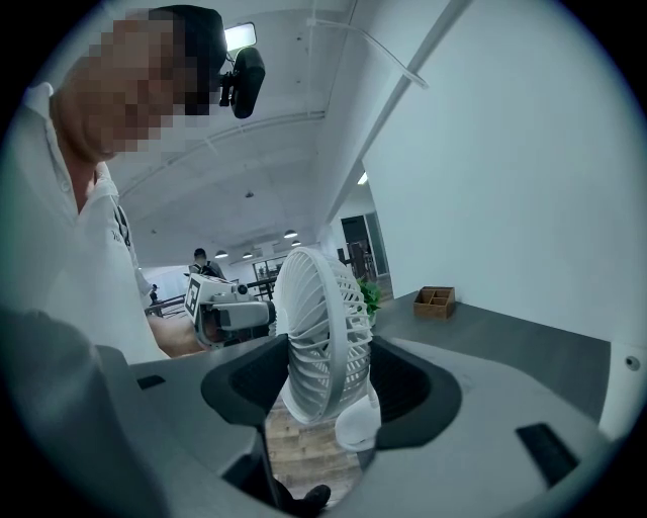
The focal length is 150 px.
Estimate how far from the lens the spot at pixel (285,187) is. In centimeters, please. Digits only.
434.7
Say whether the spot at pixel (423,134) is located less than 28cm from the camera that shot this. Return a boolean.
false
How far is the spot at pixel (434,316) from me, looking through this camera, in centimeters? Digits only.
68.2
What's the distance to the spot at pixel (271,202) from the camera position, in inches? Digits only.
188.2
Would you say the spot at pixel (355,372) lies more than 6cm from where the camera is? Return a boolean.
true
